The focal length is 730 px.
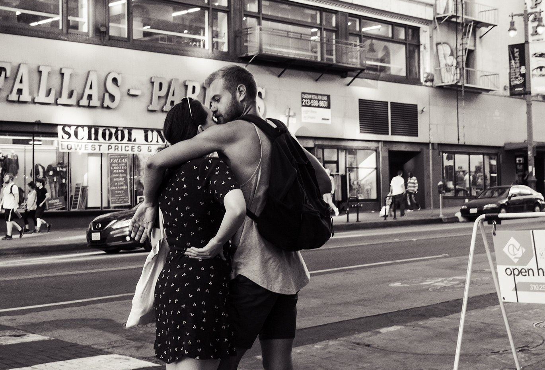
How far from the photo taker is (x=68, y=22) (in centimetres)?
2478

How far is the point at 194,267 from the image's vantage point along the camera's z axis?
332cm

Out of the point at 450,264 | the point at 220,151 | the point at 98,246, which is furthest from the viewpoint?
the point at 98,246

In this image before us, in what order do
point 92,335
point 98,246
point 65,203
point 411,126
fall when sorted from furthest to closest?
point 411,126 → point 65,203 → point 98,246 → point 92,335

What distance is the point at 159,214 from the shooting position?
356 centimetres

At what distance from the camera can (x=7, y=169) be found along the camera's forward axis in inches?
917

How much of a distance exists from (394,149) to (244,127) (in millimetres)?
32082

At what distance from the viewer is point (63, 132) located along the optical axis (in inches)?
954

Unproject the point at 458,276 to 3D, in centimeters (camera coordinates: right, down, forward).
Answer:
(272, 134, 1066)

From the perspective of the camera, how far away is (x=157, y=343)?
3.41m

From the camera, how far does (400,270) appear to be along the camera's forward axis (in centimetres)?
1148

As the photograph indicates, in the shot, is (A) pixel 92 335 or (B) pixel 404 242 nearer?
(A) pixel 92 335

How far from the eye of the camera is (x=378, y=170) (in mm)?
34175

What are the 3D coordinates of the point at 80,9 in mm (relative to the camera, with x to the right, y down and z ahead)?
(-6563, -5999, 25202)

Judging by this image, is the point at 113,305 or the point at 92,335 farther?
the point at 113,305

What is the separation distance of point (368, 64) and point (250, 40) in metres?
7.23

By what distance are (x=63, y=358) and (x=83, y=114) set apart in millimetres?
19375

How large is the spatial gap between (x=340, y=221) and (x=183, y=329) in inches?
966

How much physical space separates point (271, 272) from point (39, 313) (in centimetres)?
561

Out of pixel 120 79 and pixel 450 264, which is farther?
pixel 120 79

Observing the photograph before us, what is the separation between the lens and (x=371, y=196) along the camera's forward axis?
34.1 meters

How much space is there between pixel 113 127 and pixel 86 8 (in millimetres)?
4163

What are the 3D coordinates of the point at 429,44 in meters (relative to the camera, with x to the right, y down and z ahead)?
(7.93, -7.13, 36.96)
